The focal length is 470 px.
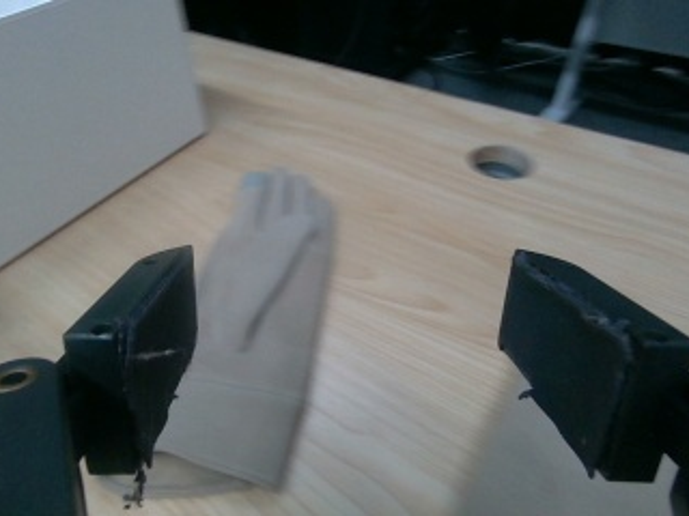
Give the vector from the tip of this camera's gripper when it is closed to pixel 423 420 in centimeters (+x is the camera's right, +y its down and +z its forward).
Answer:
(4.0, 7.4, 12.3)

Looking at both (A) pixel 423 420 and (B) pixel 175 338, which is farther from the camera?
(A) pixel 423 420

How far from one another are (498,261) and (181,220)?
22.5 centimetres

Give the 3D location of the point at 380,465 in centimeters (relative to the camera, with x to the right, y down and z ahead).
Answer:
(1.6, 9.7, 22.0)

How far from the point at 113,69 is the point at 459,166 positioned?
10.78 inches

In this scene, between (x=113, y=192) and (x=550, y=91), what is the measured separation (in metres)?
1.801

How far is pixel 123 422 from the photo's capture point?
0.067 m

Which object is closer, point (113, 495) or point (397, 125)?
point (113, 495)

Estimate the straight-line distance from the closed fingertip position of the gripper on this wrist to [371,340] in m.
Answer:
0.162

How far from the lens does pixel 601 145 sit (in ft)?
1.350

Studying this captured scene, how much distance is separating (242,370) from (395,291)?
0.105m

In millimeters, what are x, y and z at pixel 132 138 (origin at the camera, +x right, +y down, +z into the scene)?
(-168, -95, 356)

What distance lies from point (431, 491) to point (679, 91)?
1.936m

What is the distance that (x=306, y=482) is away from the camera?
213 millimetres

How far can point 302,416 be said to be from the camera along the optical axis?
0.236m

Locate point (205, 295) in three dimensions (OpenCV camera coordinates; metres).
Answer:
(-0.088, 0.024, 0.291)

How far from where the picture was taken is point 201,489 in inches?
8.25

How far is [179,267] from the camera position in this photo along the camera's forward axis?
0.088m

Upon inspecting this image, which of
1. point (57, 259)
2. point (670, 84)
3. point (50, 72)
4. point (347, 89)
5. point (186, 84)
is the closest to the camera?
point (50, 72)

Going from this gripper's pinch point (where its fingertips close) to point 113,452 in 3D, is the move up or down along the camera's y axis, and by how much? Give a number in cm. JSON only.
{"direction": "down", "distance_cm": 2.4}

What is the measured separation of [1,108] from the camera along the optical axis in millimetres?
266

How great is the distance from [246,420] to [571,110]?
168.2cm

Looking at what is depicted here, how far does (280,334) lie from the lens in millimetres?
271

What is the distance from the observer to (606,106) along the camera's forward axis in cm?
165.7

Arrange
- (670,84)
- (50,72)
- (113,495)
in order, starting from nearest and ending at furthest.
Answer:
(113,495), (50,72), (670,84)

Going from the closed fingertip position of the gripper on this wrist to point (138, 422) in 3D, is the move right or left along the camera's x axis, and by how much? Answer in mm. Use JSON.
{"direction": "left", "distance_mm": 30}

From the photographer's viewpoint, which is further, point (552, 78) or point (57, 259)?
point (552, 78)
